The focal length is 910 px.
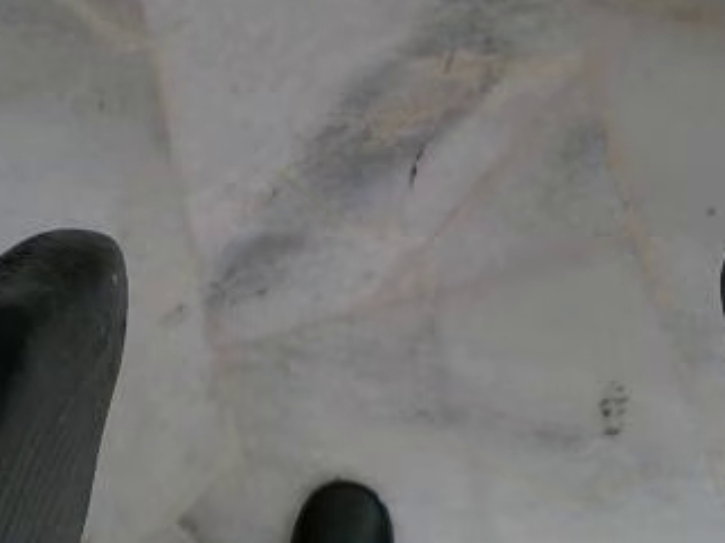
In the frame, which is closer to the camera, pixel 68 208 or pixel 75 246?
pixel 75 246

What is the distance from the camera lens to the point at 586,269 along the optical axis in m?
0.692

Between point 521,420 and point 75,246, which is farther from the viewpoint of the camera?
point 521,420

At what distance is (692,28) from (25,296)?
0.736 metres

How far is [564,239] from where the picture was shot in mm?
695

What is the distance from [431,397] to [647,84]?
0.293 metres

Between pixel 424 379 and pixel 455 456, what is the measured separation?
0.189 ft

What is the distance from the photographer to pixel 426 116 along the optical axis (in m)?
0.703

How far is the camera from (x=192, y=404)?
2.213 ft

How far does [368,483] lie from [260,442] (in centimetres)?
8.2

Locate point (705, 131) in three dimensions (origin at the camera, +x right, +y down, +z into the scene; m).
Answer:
(0.260, -0.108, 0.713)

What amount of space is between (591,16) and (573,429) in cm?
31.6

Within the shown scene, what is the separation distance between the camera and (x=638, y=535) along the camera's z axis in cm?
67.0

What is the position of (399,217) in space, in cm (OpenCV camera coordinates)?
(2.5, -4.2, 69.5)

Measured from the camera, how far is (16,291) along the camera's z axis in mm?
75

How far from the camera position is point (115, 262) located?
9.8 cm

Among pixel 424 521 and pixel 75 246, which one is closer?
pixel 75 246

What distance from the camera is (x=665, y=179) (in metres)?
0.706

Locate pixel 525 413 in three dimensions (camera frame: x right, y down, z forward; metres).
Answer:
(0.114, 0.100, 0.678)

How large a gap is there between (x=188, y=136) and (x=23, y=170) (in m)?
0.135

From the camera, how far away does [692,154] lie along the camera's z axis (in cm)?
71.0
